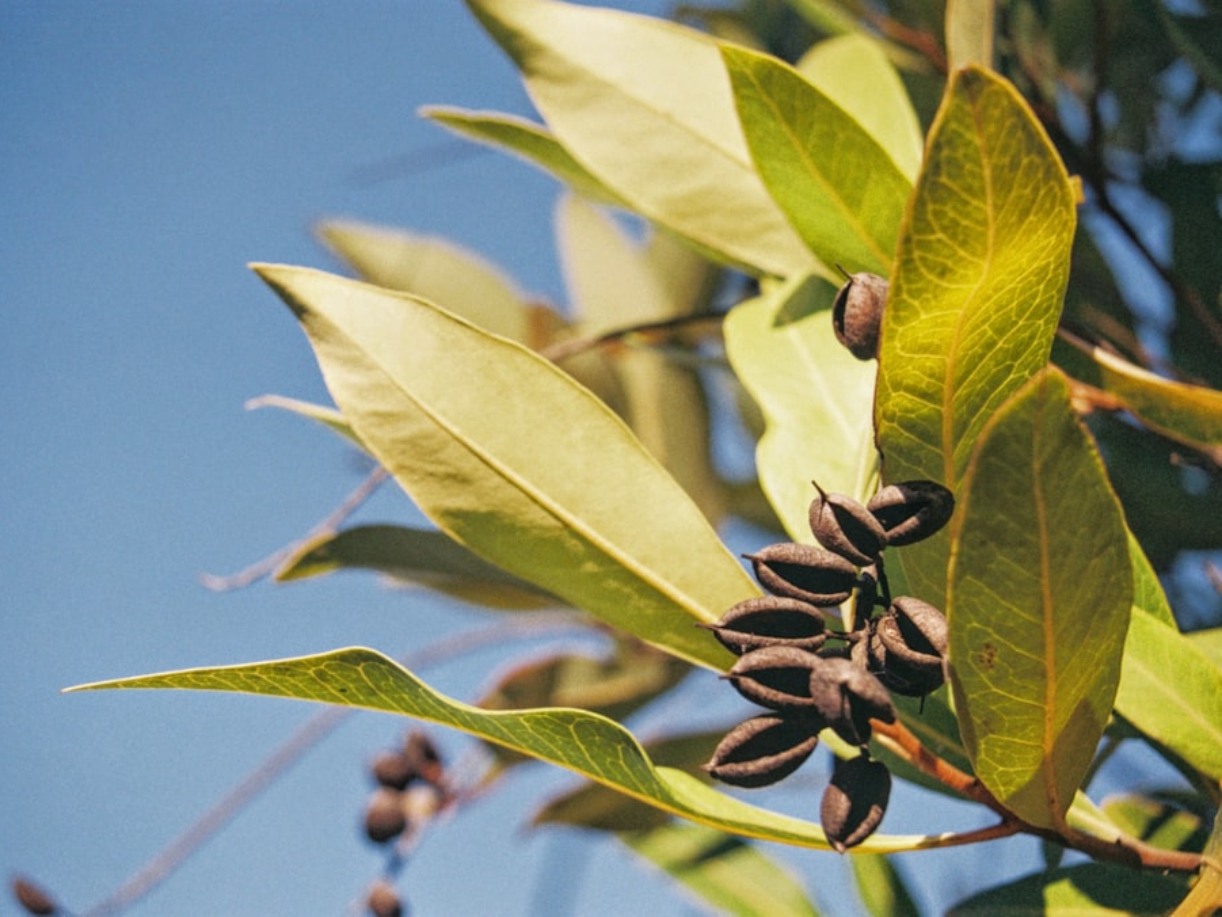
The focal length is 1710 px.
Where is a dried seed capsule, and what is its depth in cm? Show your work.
Location: (769, 624)
Opposite edges: (700, 626), (825, 623)
Size in pixels = sqrt((825 - 700)^2 + (626 - 623)^2) = 125 px
Actual size ≈ 1.3 cm
Distance from the camera = focal length * actual size / size in pixels = 1710 * 1.3 / 125 = 17.8 cm
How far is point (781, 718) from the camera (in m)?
0.17
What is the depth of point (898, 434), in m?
0.18
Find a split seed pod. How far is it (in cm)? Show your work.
Location: (762, 750)
Opposite edges: (707, 771), (822, 725)
Size in pixels = sqrt((822 - 707)^2 + (771 - 725)^2) = 124 px
Actual size ≈ 1.2 cm
Distance from the camera = focal length * actual size / size in pixels = 1710 * 1.2 / 124 = 16.5 cm
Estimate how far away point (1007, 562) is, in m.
0.16
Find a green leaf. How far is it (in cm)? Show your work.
Location: (510, 729)
Opposite edges: (76, 688), (937, 844)
Size in pixels = sqrt((937 - 76)^2 + (844 - 688)^2) = 875 px
Actual size ≈ 9.2 cm
Distance from the camera = focal length * actual size / size in pixels = 1710 * 9.2 / 875 = 18.0 cm
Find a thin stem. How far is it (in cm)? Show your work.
Location: (1017, 824)
Opposite edges: (874, 731), (1196, 870)
Size in pixels = sqrt((1196 - 874)^2 + (870 - 731)^2) = 351 px
Actual size ≈ 3.8 cm
Distance from the camera = focal length * actual size / size in pixels = 1710 * 3.8 / 351 = 18.5 cm
